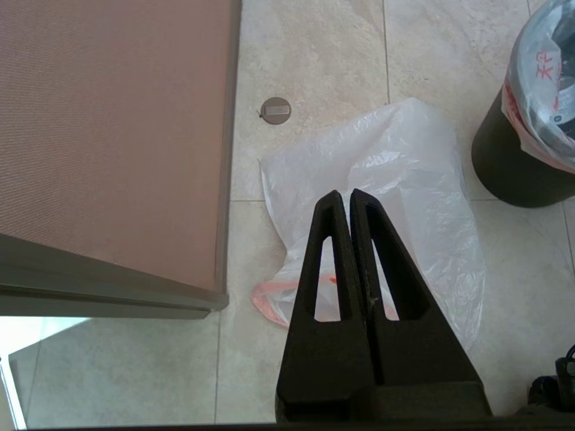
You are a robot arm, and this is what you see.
- Compare the depth of the spot seen at (410, 175) and the spot at (246, 27); which is closer to the camera?
- It's the spot seen at (410, 175).
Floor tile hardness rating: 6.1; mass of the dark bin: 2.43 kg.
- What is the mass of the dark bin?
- 2.43 kg
- Range to the bin seen at (512, 175) in centimetres?
- Roughly 59.7 cm.
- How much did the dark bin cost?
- I can't tell from the photo.
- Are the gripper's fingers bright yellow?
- No, the gripper's fingers are black.
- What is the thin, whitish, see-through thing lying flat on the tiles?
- It is a plastic bag.
